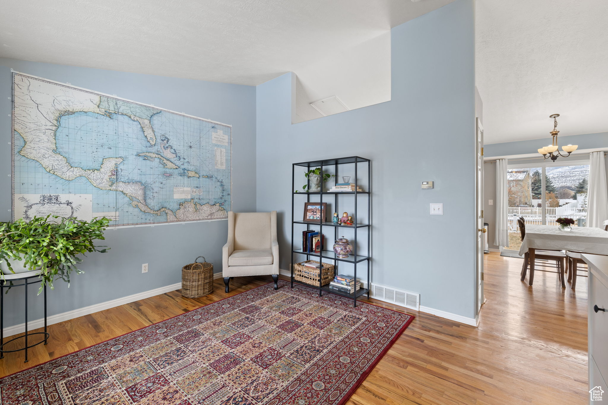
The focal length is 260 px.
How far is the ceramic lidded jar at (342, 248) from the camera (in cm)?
299.2
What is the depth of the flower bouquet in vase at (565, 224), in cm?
377.9
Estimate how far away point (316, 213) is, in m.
3.43
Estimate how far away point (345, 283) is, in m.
2.99
